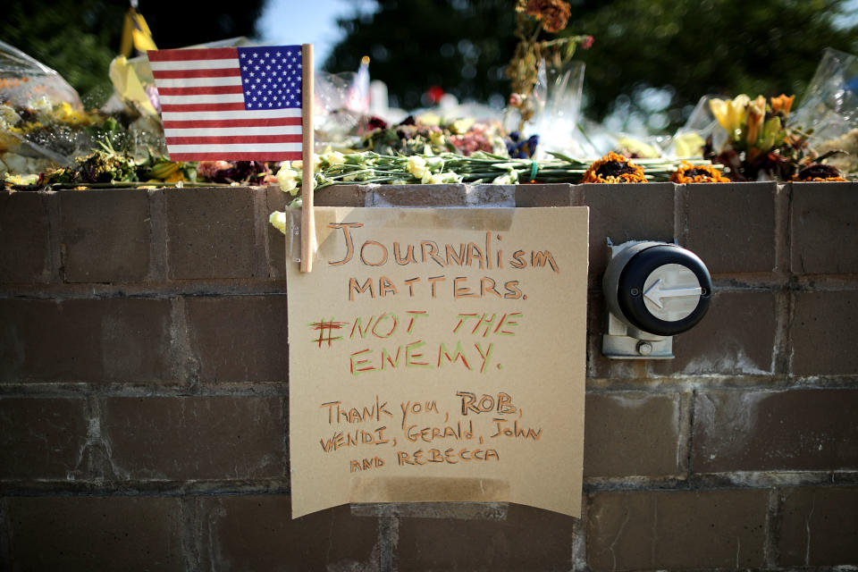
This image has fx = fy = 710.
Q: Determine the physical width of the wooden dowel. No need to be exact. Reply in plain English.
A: 1cm wide.
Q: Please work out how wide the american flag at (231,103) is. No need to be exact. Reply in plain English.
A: Best guess: 14cm.
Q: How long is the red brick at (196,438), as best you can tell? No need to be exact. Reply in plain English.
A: Estimated 20cm.
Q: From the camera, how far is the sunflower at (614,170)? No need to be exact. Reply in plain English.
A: Roughly 78cm.
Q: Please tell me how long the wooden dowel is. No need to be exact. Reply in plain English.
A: Roughly 22cm at its longest.
